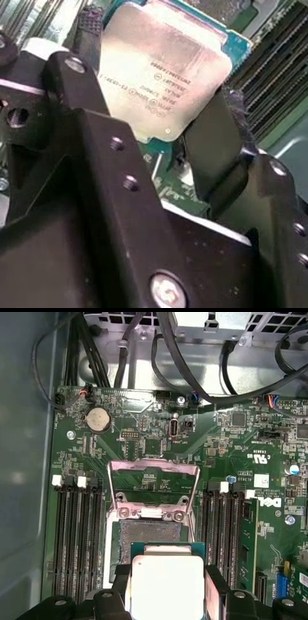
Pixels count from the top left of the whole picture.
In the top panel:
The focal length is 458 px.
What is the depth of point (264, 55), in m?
0.21
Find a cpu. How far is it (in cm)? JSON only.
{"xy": [160, 74], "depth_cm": 14.6}
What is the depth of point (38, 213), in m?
0.07
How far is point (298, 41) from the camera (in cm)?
20.9
